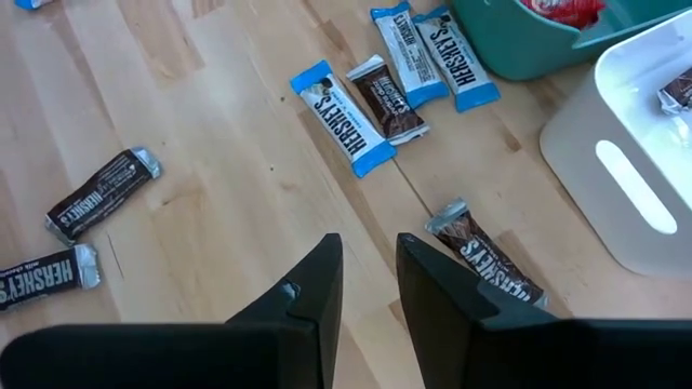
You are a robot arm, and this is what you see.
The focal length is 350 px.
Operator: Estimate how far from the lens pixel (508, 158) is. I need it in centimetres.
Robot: 25.7 cm
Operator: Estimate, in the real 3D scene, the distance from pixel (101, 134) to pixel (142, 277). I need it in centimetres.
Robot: 12.2 cm
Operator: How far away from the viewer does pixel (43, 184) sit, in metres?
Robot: 0.271 m
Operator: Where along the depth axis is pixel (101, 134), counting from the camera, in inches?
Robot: 11.0 in
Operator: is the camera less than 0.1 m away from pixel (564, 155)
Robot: Nope
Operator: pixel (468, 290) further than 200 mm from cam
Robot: Nope
